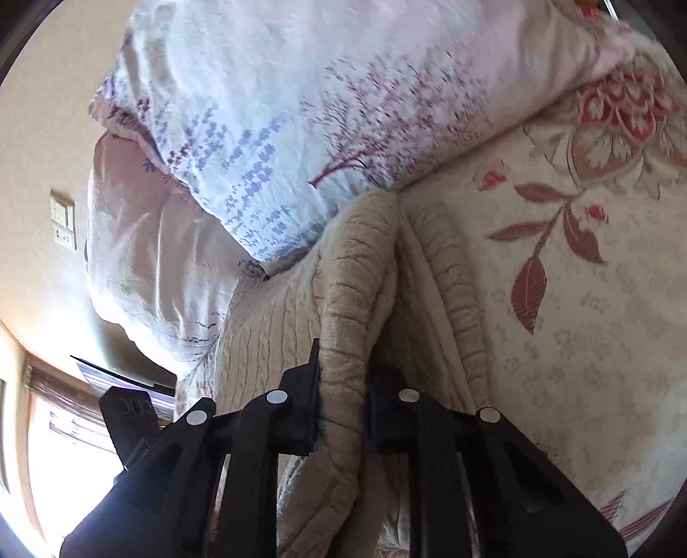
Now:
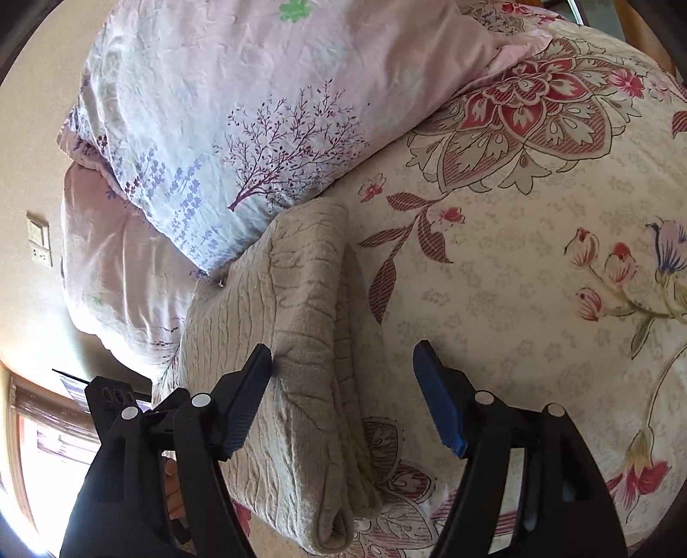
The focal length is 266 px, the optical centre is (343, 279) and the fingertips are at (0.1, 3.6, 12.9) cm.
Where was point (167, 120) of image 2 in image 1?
[237, 71]
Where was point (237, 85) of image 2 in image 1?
[343, 33]
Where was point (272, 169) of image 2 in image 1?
[378, 138]
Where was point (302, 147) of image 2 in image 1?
[422, 115]
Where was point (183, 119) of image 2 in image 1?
[261, 69]
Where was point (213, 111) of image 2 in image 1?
[306, 60]
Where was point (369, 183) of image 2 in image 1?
[486, 170]
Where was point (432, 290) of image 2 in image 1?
[590, 295]
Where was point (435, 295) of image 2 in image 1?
[594, 300]
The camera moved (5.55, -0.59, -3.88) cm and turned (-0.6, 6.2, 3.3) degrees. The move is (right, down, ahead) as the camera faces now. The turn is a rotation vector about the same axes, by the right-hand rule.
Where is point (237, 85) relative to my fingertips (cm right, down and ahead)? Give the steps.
In image 1: (343, 33)
Lens distortion: too large to triangulate
Depth by eye ≈ 14.0 cm
Right of the camera ≈ -7.5 cm
Down from the camera ≈ -13.7 cm
Offset = (right, down, depth) - fingertips = (-7.5, -13.7, 14.0) - (0.1, 3.6, 12.9) = (-7.6, -17.3, 1.1) cm
Between the fingers? no
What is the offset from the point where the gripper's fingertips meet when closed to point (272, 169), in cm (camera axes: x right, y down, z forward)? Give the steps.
In image 1: (378, 138)
Lens distortion: too large to triangulate
Depth by eye ≈ 18.8 cm
Right of the camera ≈ -5.5 cm
Down from the camera ≈ -8.5 cm
Offset = (right, down, depth) - fingertips = (-5.5, -8.5, 18.8) - (0.1, 3.6, 12.9) = (-5.6, -12.1, 5.9) cm
Between the fingers? no
